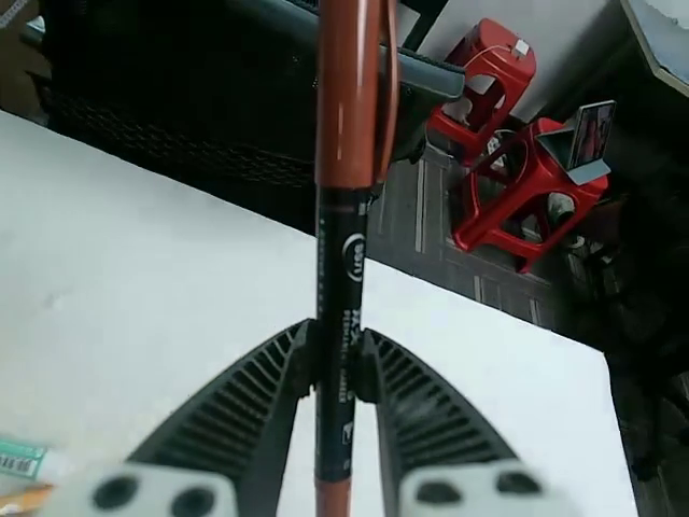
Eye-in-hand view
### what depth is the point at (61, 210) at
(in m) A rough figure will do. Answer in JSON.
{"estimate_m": 0.40}

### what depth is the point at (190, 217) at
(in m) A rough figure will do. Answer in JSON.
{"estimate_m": 0.45}

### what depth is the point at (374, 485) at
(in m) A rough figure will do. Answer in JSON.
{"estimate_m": 0.40}

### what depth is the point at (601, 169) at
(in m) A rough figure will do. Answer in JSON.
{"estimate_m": 1.61}

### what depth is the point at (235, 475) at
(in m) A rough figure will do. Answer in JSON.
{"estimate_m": 0.08}

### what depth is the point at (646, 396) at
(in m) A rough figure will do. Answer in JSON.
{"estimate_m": 1.68}

